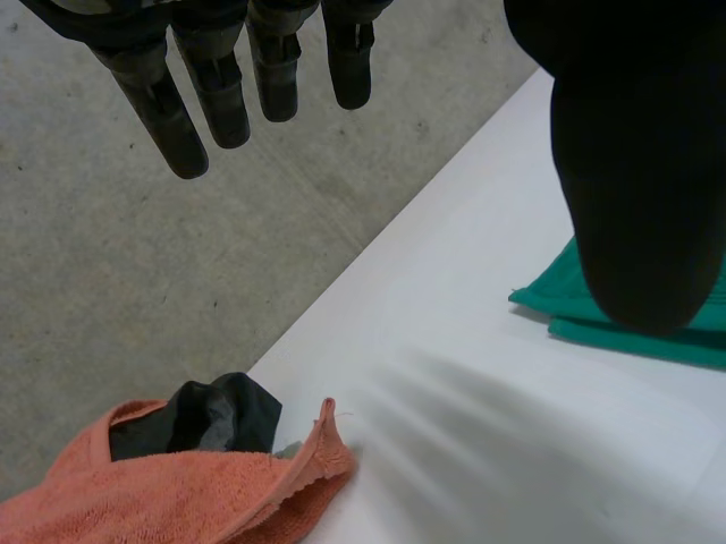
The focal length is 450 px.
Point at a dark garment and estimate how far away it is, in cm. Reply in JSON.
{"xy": [230, 414], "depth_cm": 36.9}
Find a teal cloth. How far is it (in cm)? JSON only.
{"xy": [558, 294], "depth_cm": 27.9}
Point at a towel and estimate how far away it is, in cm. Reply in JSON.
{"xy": [212, 498], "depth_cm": 26.9}
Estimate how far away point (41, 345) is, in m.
0.538
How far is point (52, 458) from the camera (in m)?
0.549
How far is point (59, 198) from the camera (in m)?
0.536
